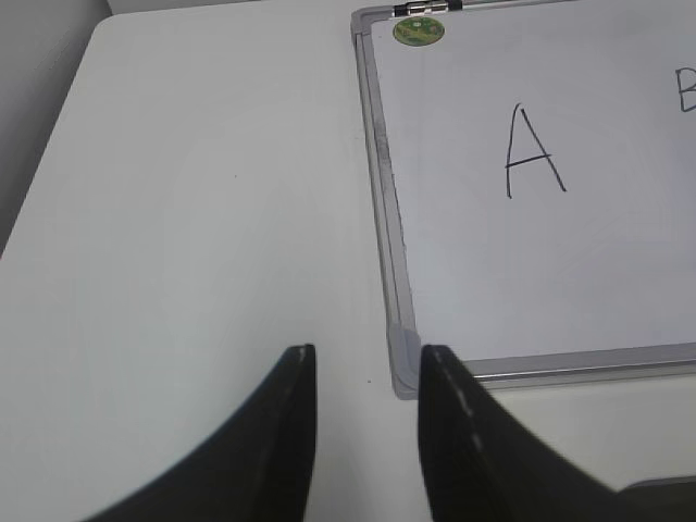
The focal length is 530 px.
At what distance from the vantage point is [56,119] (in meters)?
0.597

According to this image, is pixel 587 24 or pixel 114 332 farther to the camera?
pixel 587 24

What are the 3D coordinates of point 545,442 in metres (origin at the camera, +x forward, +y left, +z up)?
(0.323, -0.118, -0.119)

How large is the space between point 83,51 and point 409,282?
1.684 feet

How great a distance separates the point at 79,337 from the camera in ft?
1.280

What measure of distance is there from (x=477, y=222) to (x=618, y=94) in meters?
0.206

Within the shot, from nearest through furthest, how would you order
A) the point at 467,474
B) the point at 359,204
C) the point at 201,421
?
the point at 467,474, the point at 201,421, the point at 359,204

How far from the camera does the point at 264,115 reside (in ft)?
1.718

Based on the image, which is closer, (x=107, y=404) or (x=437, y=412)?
(x=437, y=412)

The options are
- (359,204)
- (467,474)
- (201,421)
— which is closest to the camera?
(467,474)

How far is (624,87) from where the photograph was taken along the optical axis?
19.80 inches

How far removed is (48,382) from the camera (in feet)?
1.217

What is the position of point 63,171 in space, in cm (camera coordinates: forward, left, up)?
(49.8, 26.2, 6.6)

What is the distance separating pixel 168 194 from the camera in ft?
1.542

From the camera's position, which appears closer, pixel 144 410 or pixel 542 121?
pixel 144 410

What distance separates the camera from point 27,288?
0.420 m

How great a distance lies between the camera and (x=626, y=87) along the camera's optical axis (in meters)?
0.503

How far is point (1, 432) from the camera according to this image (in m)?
0.352

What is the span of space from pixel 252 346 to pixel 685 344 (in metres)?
0.287

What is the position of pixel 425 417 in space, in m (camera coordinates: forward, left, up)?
(0.107, -0.015, -0.035)

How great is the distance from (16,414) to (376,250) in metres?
0.272

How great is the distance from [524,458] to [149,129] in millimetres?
517

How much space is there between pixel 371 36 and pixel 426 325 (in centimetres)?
35.4
